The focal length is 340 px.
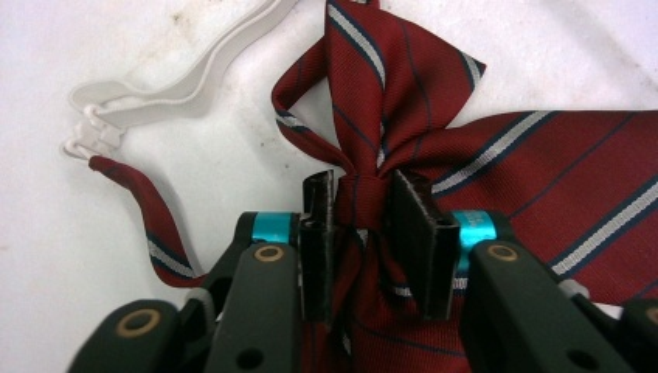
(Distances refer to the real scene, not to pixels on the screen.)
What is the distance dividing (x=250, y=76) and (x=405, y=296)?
0.092 meters

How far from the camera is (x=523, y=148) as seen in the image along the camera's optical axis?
105 millimetres

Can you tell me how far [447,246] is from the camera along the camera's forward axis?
0.071 metres

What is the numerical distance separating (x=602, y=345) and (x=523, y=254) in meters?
0.022

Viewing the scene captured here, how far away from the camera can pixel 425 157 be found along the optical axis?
0.305 ft

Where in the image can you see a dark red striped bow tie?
(404, 92)

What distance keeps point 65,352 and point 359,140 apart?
0.390ft

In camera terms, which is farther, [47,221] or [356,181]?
[47,221]

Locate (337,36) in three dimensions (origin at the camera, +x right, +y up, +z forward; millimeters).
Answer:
(2, 41, 92)

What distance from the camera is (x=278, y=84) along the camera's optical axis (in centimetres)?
11.5

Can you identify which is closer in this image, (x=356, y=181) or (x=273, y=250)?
(x=273, y=250)

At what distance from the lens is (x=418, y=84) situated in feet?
0.368

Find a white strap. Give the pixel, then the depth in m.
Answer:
(187, 89), 0.122 m

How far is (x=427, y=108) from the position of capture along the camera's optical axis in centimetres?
10.5

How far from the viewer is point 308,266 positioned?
74mm

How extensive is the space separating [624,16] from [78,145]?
196mm

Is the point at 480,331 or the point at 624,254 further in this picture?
the point at 624,254

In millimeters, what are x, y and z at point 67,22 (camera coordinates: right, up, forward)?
(-103, 65, 133)

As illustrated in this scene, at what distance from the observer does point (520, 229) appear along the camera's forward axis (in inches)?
3.88
